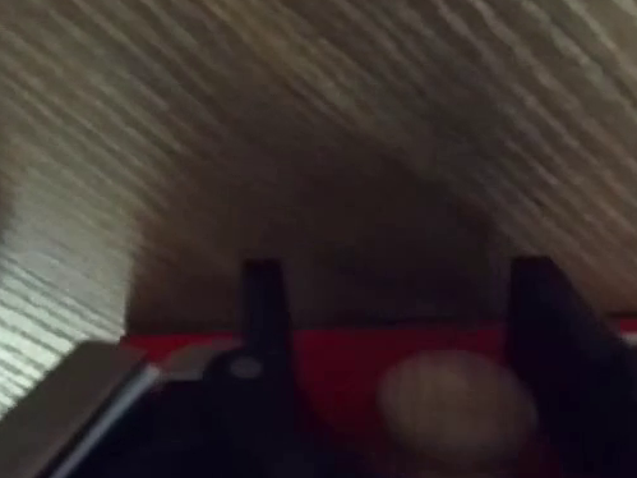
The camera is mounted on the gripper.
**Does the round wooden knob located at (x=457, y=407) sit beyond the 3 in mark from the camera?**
Yes

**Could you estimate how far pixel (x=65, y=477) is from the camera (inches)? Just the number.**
4.0

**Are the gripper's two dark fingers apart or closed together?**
Apart, so it's open.

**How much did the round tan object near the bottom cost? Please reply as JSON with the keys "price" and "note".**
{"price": null, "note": "The photo can't show what the round tan object cost."}

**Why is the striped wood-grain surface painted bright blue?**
It isn't blue; the striped wood-grain surface is brownish-grey.

